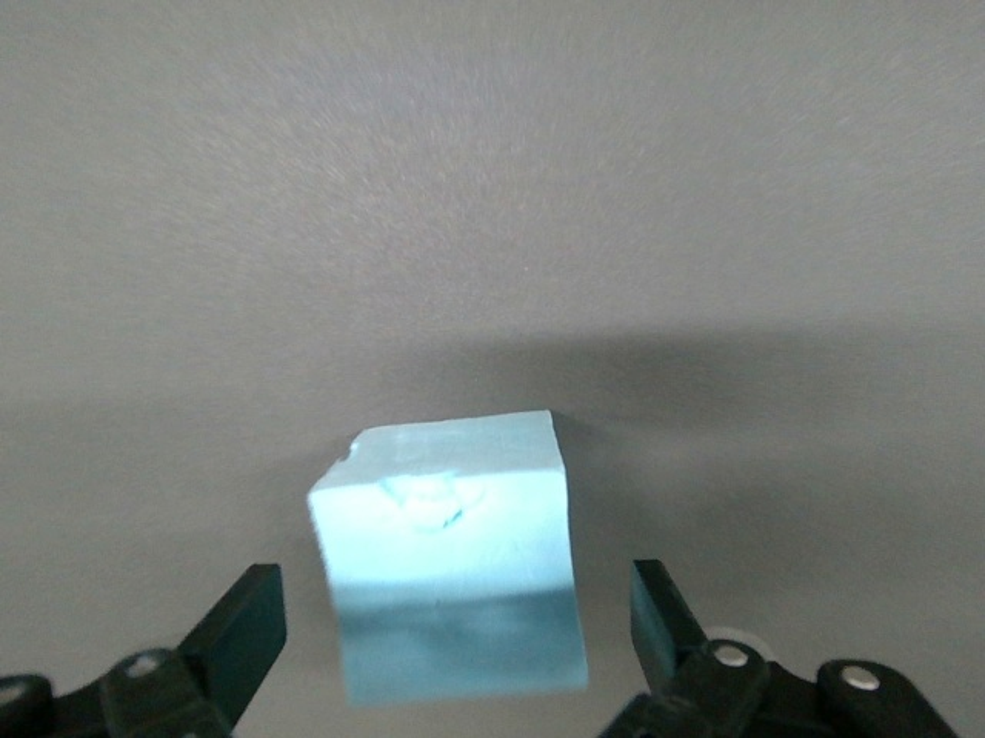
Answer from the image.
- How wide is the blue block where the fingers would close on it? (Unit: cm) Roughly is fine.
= 6
